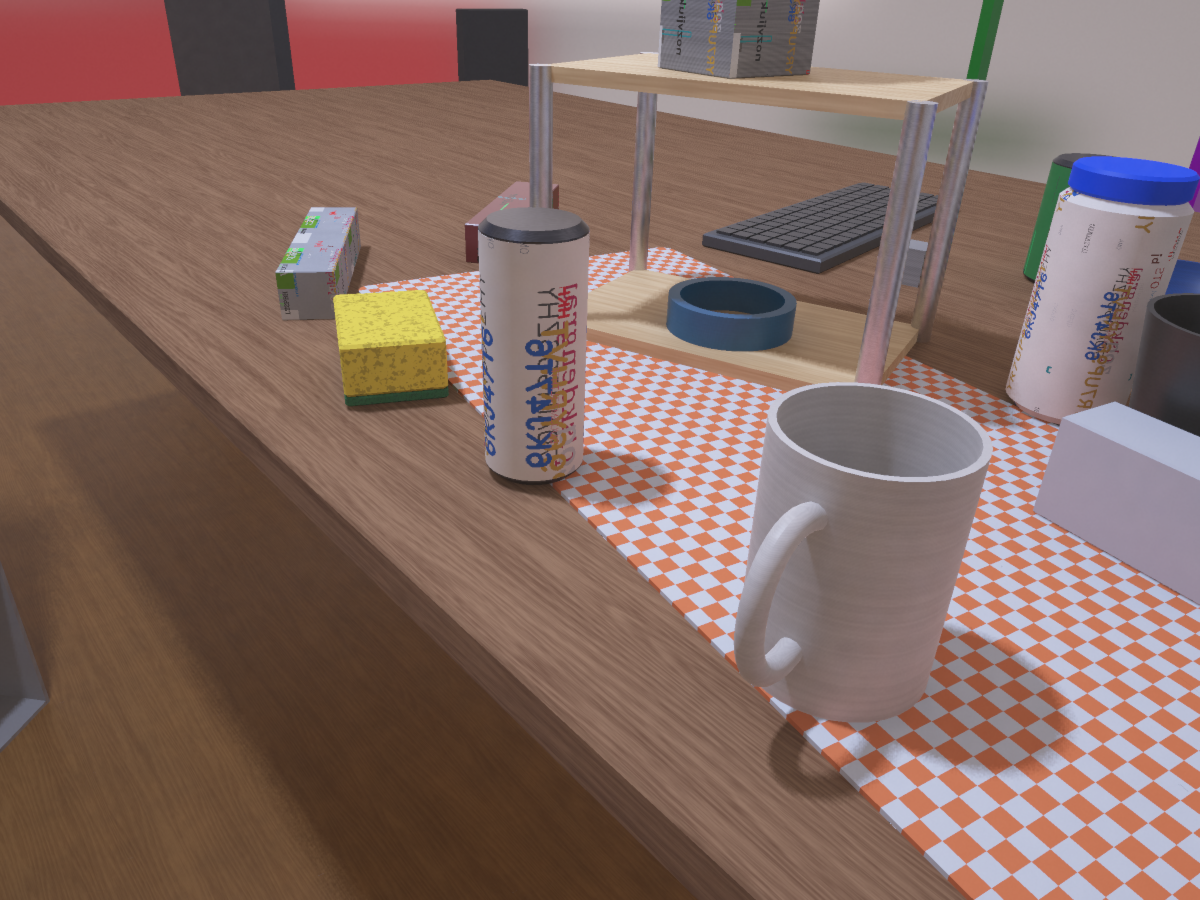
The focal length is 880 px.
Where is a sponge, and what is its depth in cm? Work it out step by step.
Pixel: (390, 347)
Opposite edges: (339, 351), (445, 341)
Size in the image = √((445 − 339)² + (351 − 341)²) = 106 px
Physical size ≈ 6.2 cm
Distance = focal length × physical size ÷ size in the image = 880 × 6.2 ÷ 106 = 51.5 cm
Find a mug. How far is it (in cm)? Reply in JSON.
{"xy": [857, 547], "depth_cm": 28.9}
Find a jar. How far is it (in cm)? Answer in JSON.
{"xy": [1099, 283], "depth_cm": 50.3}
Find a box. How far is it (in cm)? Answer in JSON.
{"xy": [319, 263], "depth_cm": 67.0}
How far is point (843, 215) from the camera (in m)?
0.954
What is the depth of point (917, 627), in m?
0.307
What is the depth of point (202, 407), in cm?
57.9
